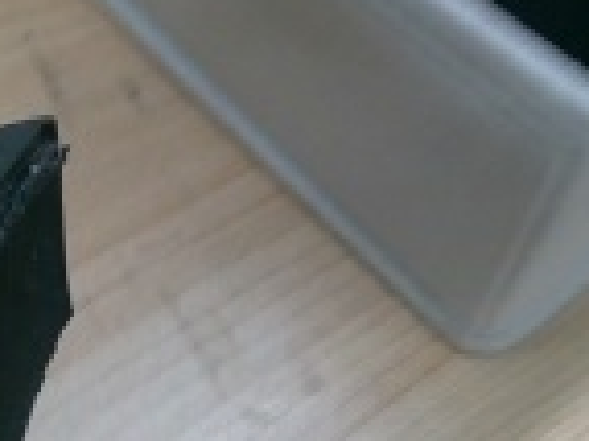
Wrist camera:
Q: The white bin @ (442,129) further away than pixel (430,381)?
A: No.
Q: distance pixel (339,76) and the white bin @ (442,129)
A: Looks like 30 millimeters.
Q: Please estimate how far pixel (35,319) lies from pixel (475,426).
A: Just about 156 millimeters.
